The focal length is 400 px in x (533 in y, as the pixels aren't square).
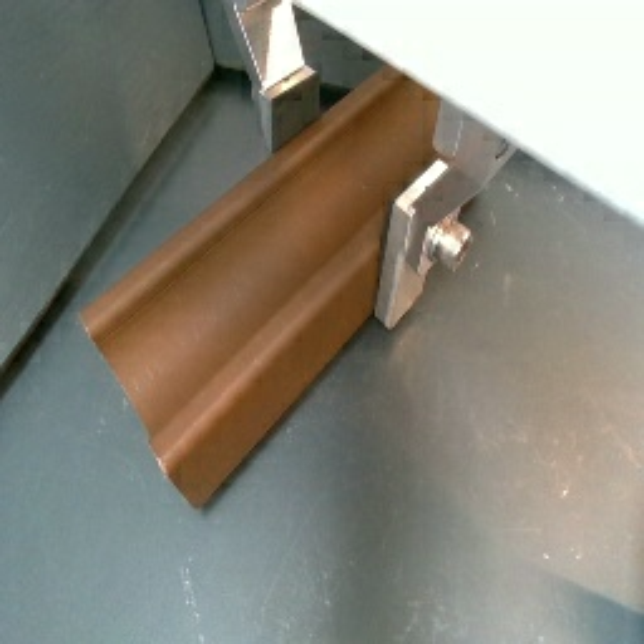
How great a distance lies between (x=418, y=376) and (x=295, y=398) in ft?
0.14

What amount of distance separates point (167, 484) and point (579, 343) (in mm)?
144

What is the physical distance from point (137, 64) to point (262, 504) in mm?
162

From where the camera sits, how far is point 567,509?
0.373 ft

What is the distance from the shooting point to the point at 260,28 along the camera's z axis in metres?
0.13

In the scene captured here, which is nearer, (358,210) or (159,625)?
(159,625)

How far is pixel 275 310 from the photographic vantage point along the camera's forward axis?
0.12 m

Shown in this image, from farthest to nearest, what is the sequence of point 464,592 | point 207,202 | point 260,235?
point 207,202
point 260,235
point 464,592

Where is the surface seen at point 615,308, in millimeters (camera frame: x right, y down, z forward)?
(110, -5, 143)

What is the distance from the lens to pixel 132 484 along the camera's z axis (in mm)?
124

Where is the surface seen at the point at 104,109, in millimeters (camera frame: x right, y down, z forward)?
(-92, -71, 170)

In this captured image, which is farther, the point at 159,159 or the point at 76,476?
the point at 159,159

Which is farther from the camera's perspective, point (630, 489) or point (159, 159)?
point (159, 159)

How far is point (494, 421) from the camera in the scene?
12.7 centimetres

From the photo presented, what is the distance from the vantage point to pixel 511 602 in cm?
10.4

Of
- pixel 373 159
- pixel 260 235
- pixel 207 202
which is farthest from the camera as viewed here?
pixel 207 202

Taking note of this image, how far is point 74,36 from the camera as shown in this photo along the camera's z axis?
0.543ft

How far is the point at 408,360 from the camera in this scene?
0.14 m

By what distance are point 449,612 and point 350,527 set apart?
0.03 metres

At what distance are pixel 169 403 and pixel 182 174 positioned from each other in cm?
11.2

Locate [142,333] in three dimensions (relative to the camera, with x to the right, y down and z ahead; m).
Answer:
(-0.048, 0.002, 0.109)

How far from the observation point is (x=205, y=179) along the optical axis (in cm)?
18.6

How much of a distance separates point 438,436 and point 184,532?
0.08m
